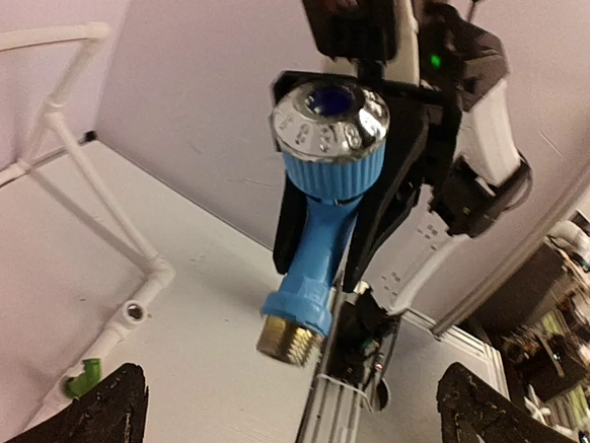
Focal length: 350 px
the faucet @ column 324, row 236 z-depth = 12.9 cm.
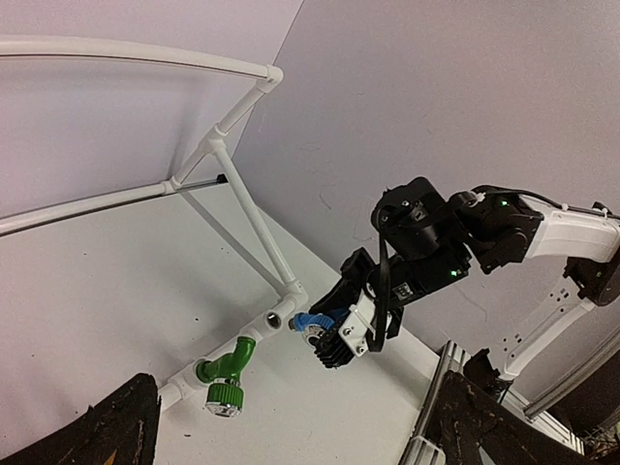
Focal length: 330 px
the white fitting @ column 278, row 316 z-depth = 49.9 cm.
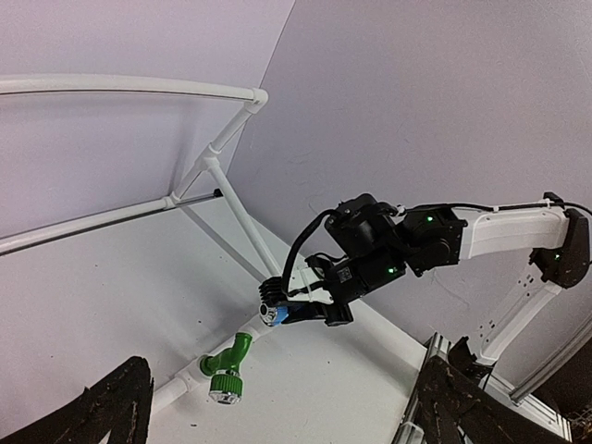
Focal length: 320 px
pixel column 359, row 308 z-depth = 72.6 cm.
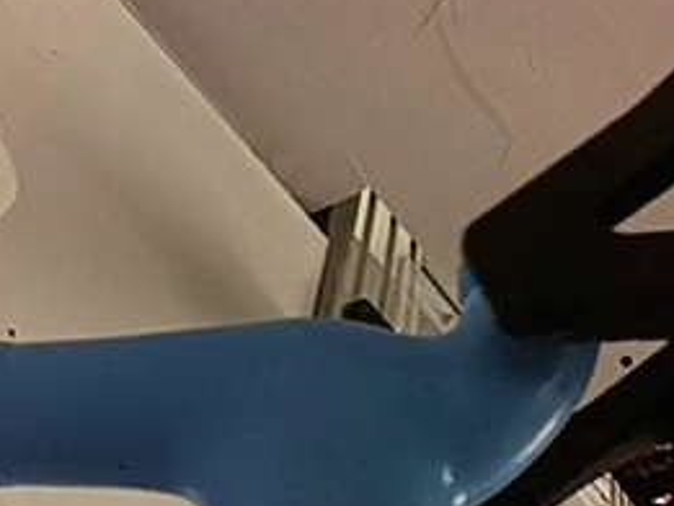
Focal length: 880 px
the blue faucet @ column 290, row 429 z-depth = 8.8 cm.
